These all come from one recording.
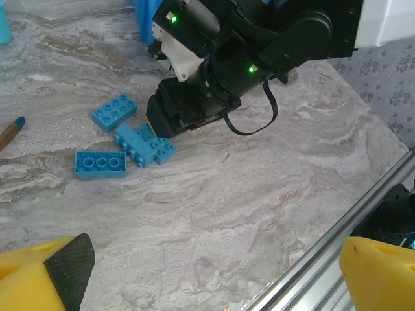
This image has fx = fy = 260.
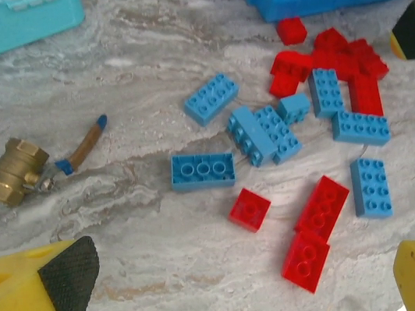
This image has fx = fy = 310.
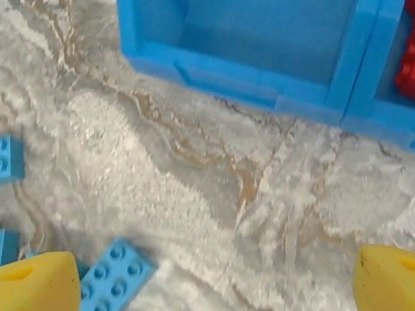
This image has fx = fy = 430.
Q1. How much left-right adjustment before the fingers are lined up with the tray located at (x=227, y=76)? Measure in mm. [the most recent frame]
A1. Right 10 millimetres

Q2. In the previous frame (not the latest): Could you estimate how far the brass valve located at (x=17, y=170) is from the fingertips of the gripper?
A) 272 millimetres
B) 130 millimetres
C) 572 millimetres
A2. A

